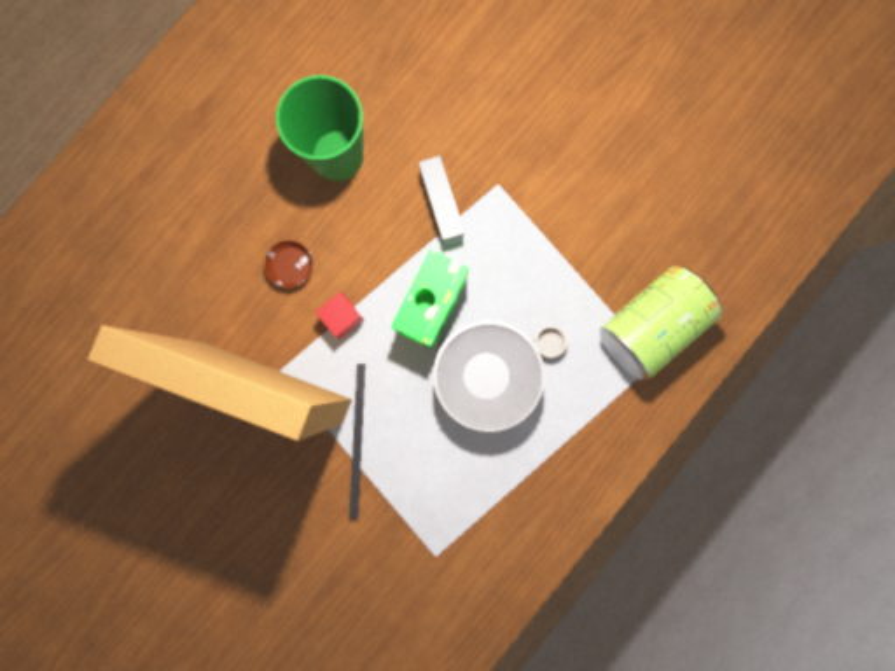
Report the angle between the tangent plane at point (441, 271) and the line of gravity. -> approx. 90°
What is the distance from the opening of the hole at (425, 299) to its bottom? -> approx. 0.033 meters
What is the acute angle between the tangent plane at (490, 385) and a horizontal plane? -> approx. 0°
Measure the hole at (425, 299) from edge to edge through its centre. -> approx. 0.023 meters
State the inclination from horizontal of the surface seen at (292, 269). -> approx. 0°
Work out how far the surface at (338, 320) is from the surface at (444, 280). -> approx. 0.126 meters
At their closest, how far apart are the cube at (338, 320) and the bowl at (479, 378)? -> approx. 0.094 meters
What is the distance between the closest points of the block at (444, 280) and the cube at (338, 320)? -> approx. 0.037 meters
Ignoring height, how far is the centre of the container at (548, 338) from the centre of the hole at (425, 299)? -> approx. 0.142 meters
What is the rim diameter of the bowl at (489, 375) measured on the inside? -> approx. 0.111 meters
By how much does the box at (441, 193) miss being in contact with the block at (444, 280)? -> approx. 0.021 meters
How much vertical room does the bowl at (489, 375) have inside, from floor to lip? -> approx. 0.047 meters
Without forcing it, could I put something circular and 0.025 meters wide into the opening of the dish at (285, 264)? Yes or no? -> yes
